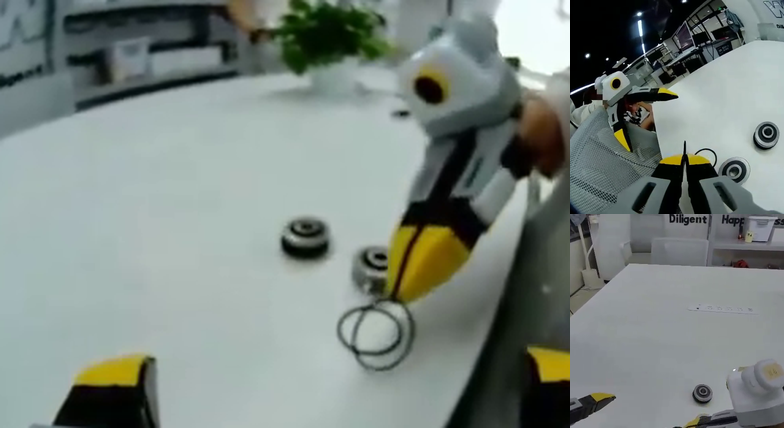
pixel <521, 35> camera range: 335 centimetres
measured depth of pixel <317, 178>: 43 centimetres
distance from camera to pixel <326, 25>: 81 centimetres
